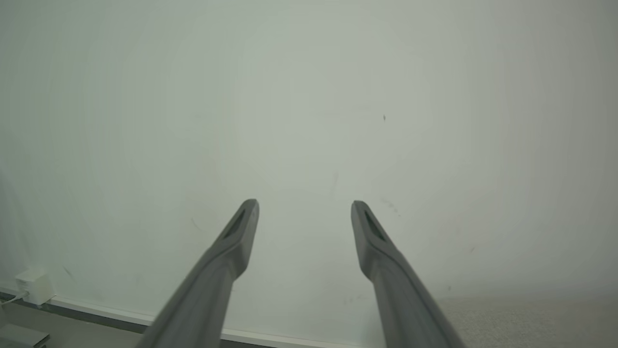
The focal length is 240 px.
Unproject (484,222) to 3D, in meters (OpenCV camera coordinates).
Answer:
(0.325, 0.054, 0.421)

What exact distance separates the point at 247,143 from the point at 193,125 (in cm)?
11.8

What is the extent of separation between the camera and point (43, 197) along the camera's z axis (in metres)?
0.601

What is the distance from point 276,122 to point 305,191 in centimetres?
14.2

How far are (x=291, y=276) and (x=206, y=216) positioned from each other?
0.761 feet

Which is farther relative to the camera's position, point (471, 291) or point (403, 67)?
point (471, 291)

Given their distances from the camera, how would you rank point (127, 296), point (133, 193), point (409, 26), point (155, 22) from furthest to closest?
point (127, 296) → point (133, 193) → point (155, 22) → point (409, 26)

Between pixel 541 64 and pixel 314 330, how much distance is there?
0.673 metres

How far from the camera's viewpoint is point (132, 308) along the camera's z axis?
657mm

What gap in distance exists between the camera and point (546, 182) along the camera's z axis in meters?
0.382

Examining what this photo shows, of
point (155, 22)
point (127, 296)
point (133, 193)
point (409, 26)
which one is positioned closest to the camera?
point (409, 26)

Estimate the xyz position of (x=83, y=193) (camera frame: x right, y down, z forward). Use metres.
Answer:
(-0.558, 0.000, 0.569)

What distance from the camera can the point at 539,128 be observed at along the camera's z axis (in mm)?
361

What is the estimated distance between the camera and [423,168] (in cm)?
41.4

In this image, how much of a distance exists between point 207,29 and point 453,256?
24.61 inches

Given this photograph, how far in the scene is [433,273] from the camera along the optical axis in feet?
1.534

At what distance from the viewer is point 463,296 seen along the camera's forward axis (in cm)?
47.0

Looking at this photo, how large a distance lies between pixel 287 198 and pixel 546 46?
1.601 feet

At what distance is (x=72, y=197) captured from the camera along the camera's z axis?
1.904 feet

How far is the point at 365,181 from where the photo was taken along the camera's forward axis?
0.439 meters

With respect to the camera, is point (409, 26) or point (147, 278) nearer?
point (409, 26)

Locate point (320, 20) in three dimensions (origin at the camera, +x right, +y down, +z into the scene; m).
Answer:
(0.022, -0.284, 0.377)

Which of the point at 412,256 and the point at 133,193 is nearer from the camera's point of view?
the point at 412,256
